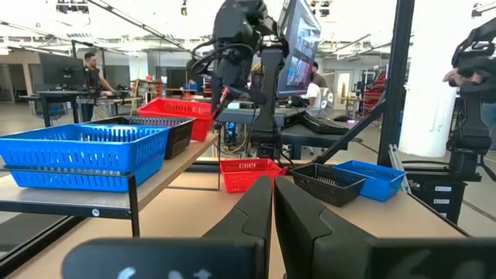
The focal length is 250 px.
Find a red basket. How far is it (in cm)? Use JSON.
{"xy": [242, 171], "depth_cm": 66.7}
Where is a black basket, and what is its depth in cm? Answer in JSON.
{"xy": [342, 192], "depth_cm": 56.1}
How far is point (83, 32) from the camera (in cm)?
397.8
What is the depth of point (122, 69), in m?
4.000
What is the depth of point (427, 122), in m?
3.114
